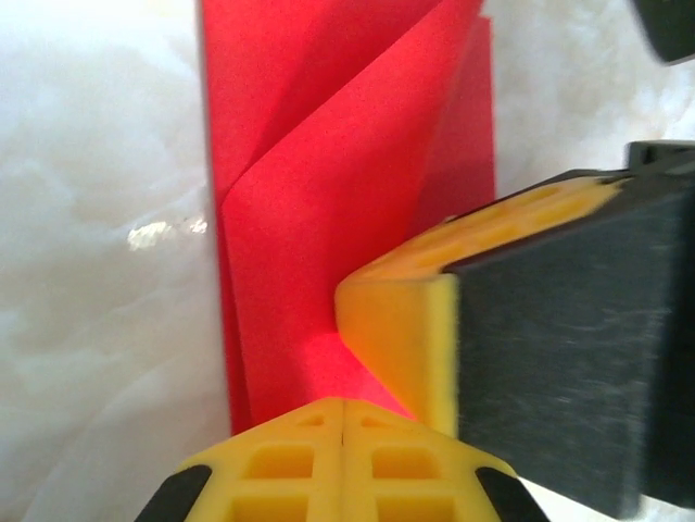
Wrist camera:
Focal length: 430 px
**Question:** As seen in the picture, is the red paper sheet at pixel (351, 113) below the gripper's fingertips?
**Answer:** no

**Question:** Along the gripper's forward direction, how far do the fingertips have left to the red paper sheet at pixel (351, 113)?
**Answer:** 44 mm

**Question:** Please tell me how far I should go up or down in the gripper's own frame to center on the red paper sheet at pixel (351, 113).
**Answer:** up 59 mm

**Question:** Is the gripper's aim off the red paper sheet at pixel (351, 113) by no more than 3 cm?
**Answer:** no

